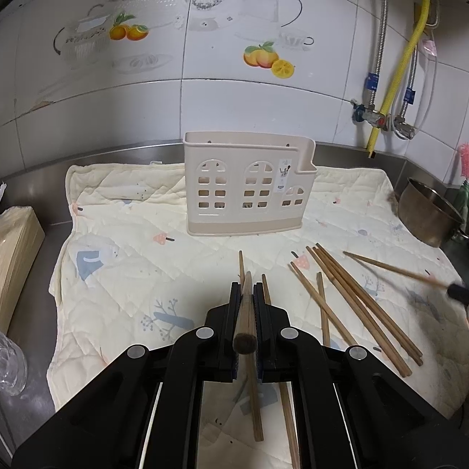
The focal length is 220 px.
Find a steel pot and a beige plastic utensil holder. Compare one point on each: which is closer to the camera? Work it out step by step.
Steel pot: pixel (425, 213), depth ≈ 35.7 cm
Beige plastic utensil holder: pixel (245, 184), depth ≈ 28.8 cm
Comparison: 28.8 < 35.7
Answer: beige plastic utensil holder
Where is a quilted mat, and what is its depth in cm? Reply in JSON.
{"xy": [130, 260], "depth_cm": 27.1}
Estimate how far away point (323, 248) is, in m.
0.327
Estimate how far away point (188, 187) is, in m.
0.282
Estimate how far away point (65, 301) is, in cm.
19.7
